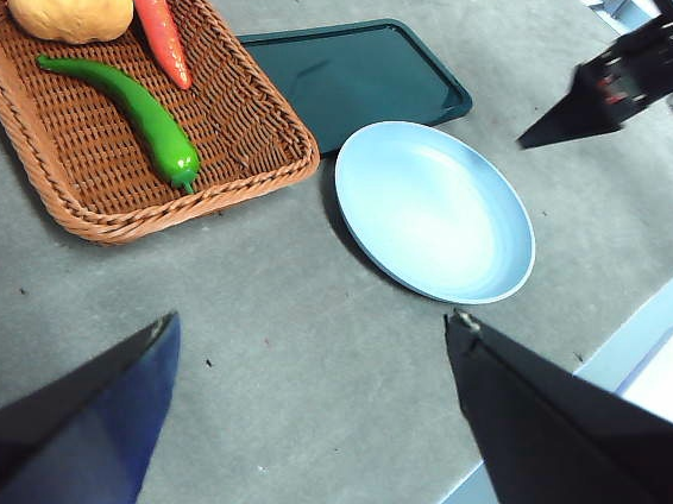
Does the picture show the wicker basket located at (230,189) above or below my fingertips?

In the picture, the wicker basket located at (230,189) is above the fingertips.

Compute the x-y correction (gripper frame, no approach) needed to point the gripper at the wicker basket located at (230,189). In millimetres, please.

The sideways and vertical offset from the gripper's axis to the wicker basket located at (230,189) is 57 millimeters to the left and 34 millimeters down.

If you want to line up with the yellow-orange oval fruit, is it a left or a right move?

That's left.

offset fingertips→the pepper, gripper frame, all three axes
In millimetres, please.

Should be 138 millimeters to the left, 5 millimeters up and 291 millimeters forward.

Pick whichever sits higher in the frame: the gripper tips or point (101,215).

Point (101,215) is higher in the frame.

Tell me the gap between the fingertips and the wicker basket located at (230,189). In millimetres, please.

The wicker basket is 235 millimeters away.

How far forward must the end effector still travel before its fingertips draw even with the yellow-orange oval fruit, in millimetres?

Estimated 330 millimeters.

